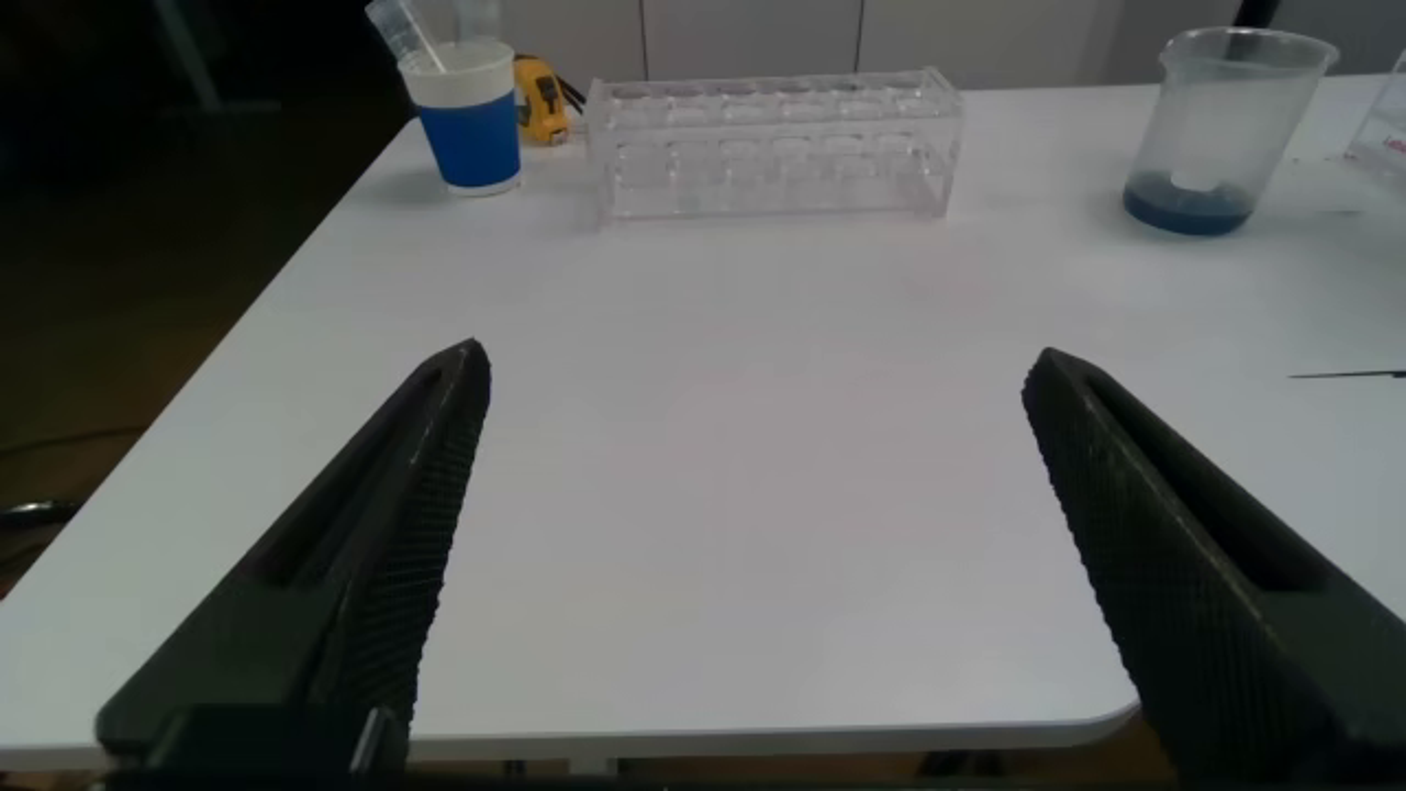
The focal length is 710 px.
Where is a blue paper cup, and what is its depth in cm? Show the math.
Pixel: (462, 95)
Opposite edges: (455, 46), (465, 195)
Span in the image = √((465 − 455)² + (195 − 46)²) = 149 px
True span ≈ 9.9 cm
Depth = focal length × true span ÷ span in the image = 710 × 9.9 ÷ 149 = 47.2 cm
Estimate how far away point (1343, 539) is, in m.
0.27
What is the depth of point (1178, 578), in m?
0.08
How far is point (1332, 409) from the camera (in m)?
0.32
